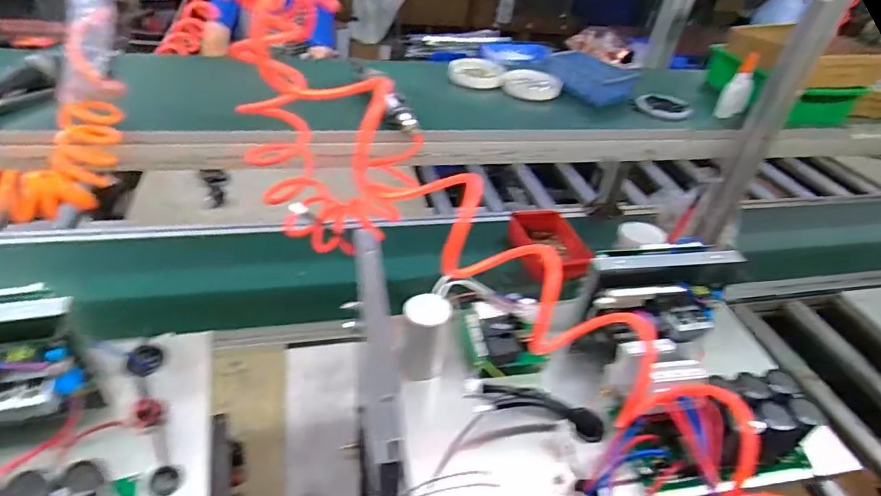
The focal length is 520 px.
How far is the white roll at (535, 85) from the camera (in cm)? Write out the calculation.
Edge pixels: (501, 81), (562, 89)
True span ≈ 11.2 cm
Apparent span = √((562 - 501)² + (89 - 81)²) = 62 px
Depth = focal length · true span / apparent span = 520 · 11.2 / 62 = 93.9 cm
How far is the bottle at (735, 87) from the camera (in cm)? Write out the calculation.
Edge pixels: (755, 51), (725, 118)
True span ≈ 13.4 cm
Apparent span = √((755 - 725)² + (118 - 51)²) = 73 px
Depth = focal length · true span / apparent span = 520 · 13.4 / 73 = 95.5 cm
